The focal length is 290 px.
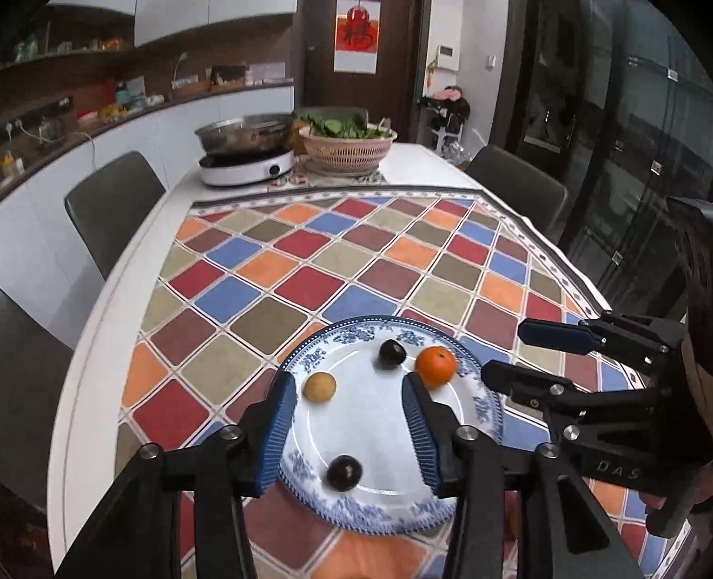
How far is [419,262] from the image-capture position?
0.420m

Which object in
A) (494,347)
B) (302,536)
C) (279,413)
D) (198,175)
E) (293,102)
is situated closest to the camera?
(279,413)

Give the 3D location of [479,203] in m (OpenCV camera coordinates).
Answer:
(0.299, -0.211, 0.629)

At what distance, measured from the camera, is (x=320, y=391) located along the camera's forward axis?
0.233 metres

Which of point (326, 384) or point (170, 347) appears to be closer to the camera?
point (326, 384)

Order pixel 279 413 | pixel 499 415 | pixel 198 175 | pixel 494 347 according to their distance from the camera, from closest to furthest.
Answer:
pixel 279 413 < pixel 499 415 < pixel 494 347 < pixel 198 175

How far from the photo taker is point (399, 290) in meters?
0.369

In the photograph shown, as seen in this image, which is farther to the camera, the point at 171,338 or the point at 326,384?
the point at 171,338

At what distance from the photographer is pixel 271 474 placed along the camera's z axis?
7.5 centimetres

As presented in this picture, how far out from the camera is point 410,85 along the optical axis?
5.979 ft

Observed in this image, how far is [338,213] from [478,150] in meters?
1.731

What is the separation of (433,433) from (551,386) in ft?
0.232

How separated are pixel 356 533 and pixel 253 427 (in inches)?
6.35

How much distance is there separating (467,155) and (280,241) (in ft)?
6.238

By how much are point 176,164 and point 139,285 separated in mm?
1600

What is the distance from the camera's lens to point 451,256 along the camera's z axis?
1.435ft

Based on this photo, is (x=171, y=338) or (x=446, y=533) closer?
(x=446, y=533)

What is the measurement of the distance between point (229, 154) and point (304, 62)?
170.3 centimetres

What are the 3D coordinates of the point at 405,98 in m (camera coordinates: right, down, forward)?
(0.401, -1.557, 1.928)

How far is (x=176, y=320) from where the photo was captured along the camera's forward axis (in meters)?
0.303

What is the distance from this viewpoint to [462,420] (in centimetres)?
23.5

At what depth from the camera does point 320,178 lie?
66.0 centimetres

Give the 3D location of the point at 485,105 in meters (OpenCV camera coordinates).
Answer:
(0.887, -1.276, 1.523)
